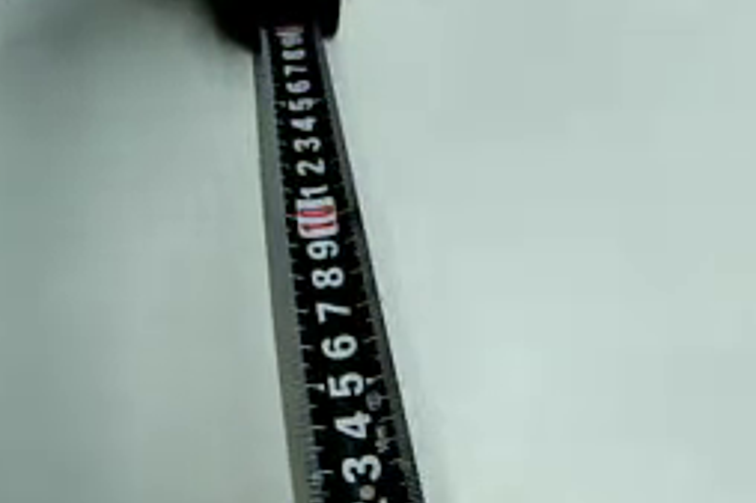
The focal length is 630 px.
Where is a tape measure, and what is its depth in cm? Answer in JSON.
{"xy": [352, 441], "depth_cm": 13.5}
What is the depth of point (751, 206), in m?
0.17
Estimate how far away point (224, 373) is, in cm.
15.4
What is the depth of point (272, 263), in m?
0.17
